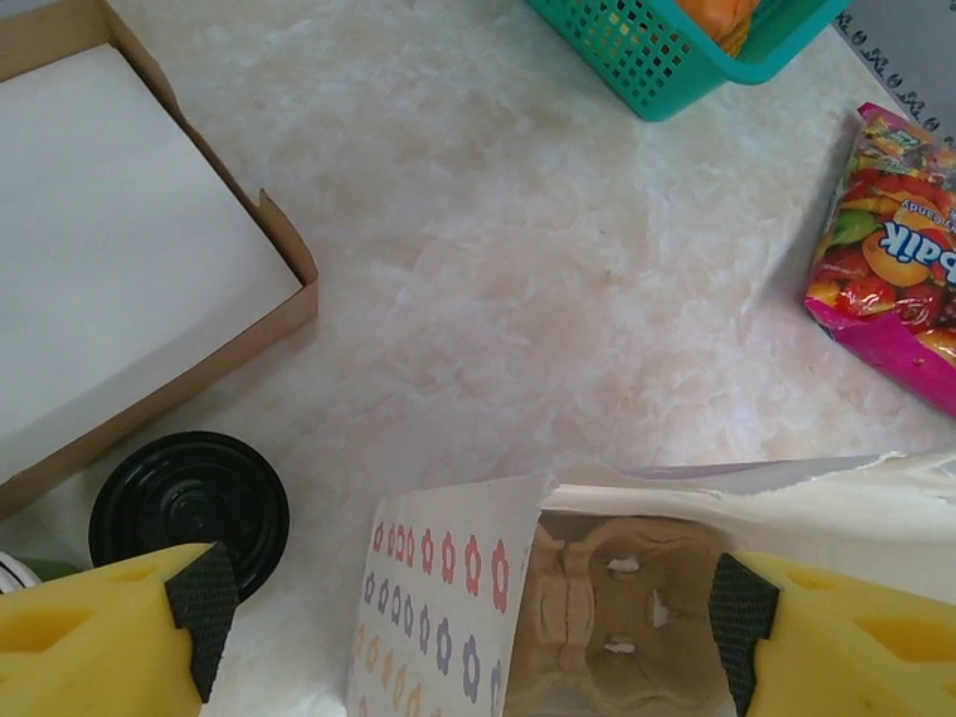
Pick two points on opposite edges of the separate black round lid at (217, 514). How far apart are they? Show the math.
Physical span ≈ 9.0 cm
Edge pixels: (103, 485), (288, 532)
Span in pixels = √((288 - 103)² + (532 - 485)²) = 191 px
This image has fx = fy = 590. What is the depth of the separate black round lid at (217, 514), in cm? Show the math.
Distance = focal length · physical span / span in pixels = 590 · 9.0 / 191 = 27.8 cm
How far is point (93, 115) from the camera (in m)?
0.33
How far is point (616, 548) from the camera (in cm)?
34.1
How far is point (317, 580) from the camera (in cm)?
32.6
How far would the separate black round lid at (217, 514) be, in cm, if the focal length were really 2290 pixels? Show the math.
Distance = focal length · physical span / span in pixels = 2290 · 9.0 / 191 = 107.9 cm
